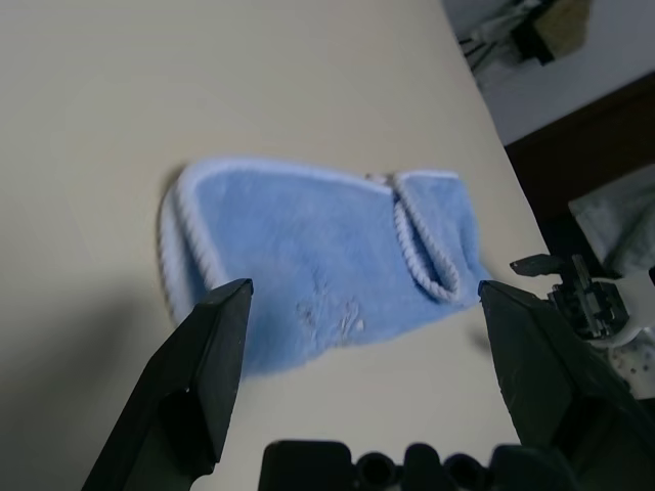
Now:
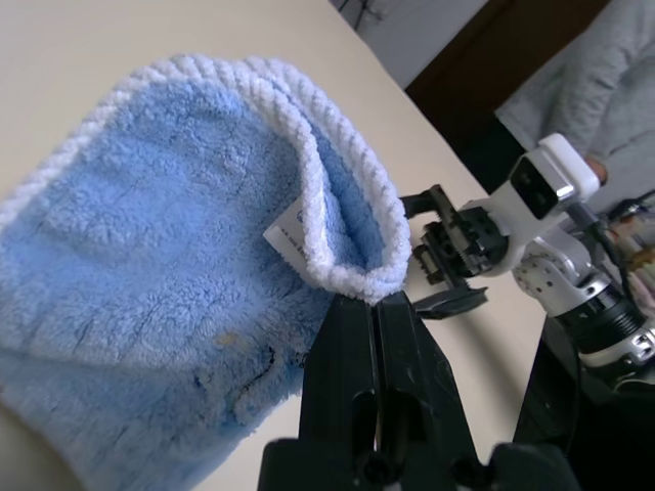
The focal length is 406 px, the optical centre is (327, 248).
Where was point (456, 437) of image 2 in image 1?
on the gripper
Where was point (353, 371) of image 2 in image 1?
on the gripper
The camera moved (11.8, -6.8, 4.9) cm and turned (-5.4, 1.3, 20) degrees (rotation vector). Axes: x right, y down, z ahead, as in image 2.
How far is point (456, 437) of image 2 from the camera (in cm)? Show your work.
Same point in image 1: it moves with the camera, so can't triangulate
Estimated depth ≈ 6.9 cm
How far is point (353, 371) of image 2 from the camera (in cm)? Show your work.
Same point in image 1: it moves with the camera, so can't triangulate
Estimated depth ≈ 8.0 cm
